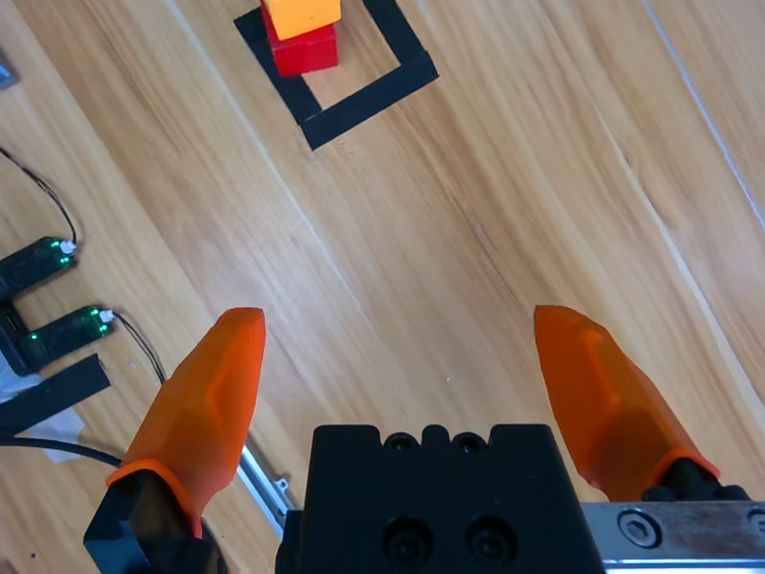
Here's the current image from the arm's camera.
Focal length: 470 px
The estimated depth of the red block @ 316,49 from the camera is 28.9 cm.
